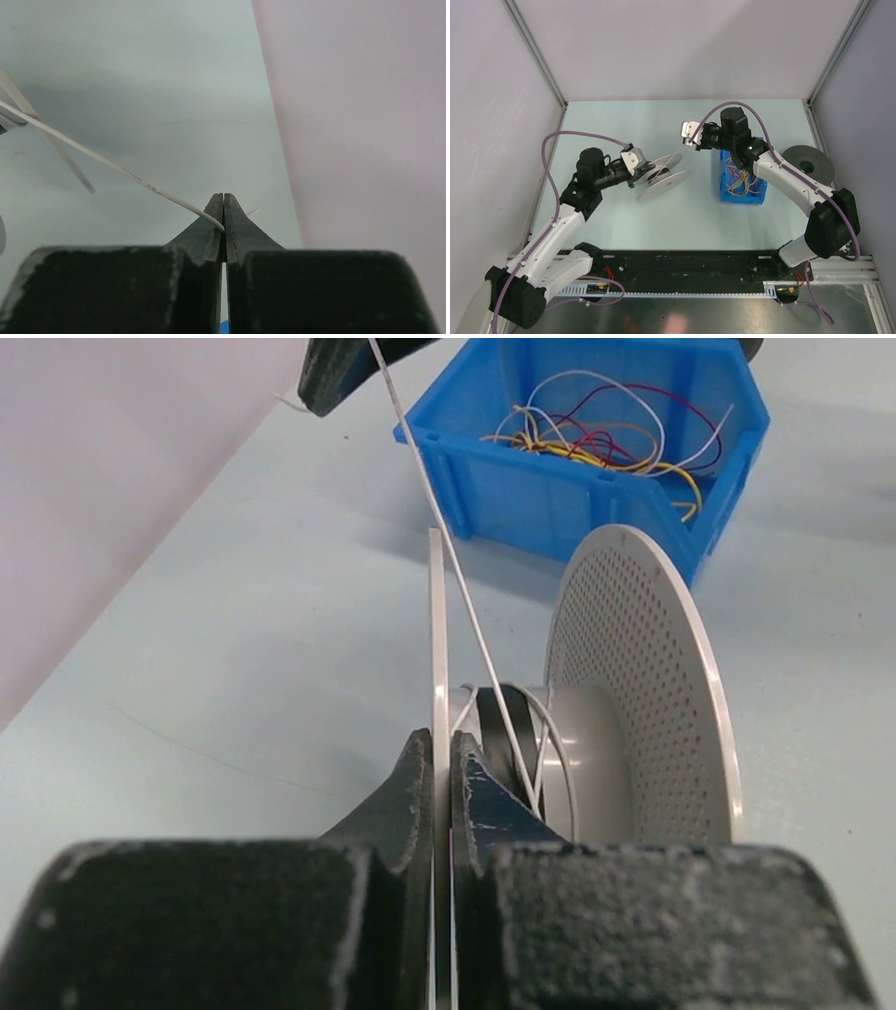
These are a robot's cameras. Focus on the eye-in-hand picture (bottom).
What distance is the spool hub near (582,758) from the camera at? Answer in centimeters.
~18.6 centimeters.
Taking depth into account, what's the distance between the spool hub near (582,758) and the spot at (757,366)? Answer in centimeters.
~52.7 centimeters.
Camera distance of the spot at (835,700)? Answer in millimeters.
~355 millimeters.
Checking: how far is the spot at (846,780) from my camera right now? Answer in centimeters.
~33.2 centimeters.
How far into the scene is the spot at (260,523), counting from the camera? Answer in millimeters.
~572 millimeters.
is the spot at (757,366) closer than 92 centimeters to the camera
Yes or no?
Yes.
